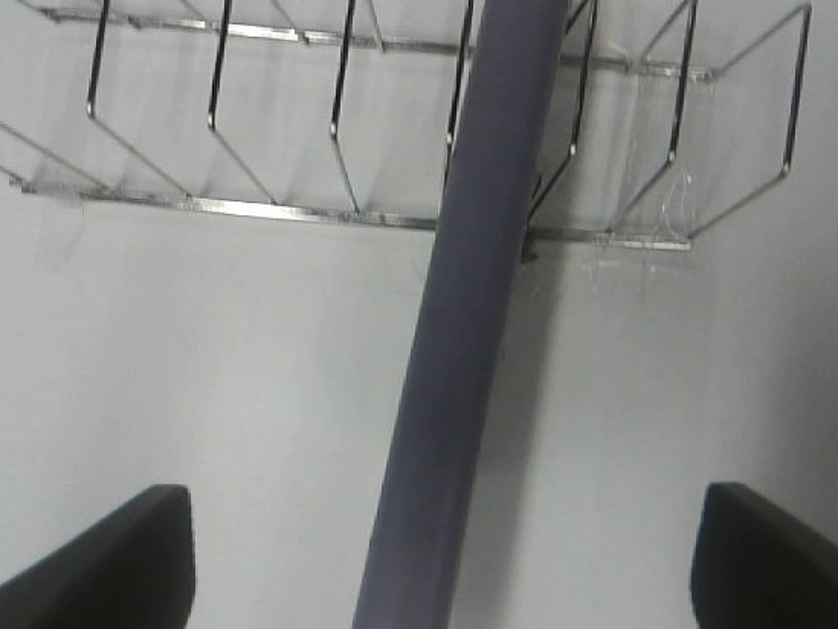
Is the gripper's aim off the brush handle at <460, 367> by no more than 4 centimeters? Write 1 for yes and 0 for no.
1
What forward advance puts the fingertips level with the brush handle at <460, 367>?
4.7 inches
